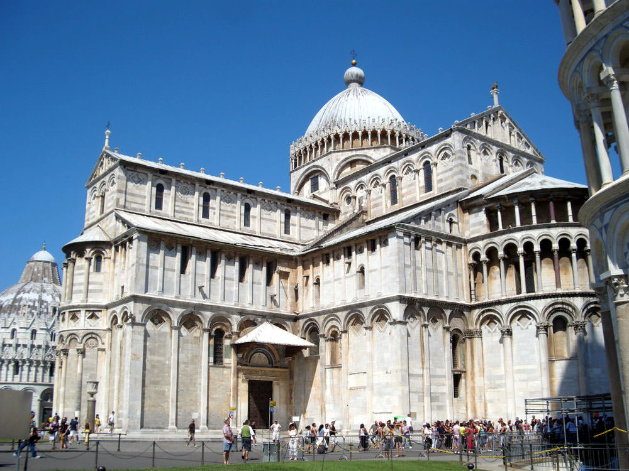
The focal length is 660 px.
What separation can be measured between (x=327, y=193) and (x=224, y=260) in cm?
1696

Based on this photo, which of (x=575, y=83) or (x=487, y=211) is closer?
(x=575, y=83)

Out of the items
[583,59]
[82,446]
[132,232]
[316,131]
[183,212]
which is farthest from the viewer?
[316,131]

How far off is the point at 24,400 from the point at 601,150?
16825mm

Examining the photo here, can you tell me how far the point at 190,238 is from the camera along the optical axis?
3856 cm

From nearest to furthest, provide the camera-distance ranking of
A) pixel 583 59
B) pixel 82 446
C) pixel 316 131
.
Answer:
pixel 583 59 < pixel 82 446 < pixel 316 131

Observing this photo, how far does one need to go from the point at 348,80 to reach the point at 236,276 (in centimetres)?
3204

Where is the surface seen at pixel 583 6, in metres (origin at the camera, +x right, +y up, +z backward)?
(8.81, 7.51, -21.58)

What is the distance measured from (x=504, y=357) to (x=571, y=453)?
16.1 metres

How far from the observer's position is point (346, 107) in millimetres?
59125

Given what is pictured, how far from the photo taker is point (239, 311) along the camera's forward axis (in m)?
39.9

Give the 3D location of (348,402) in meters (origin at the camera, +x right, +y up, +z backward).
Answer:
(1.96, -9.54, -37.62)

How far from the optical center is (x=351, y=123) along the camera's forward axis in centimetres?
5684

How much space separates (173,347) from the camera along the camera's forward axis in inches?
1443

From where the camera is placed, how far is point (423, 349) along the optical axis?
36.2m

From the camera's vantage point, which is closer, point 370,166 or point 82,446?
point 82,446

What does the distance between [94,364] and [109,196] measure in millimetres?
10851

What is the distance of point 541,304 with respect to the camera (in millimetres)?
36094

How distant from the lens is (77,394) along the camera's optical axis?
1507 inches

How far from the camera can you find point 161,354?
36312 mm

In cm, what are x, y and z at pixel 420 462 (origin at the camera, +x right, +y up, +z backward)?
(387, -831, -2408)

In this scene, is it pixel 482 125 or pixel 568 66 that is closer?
pixel 568 66

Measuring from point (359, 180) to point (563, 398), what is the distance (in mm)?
30640
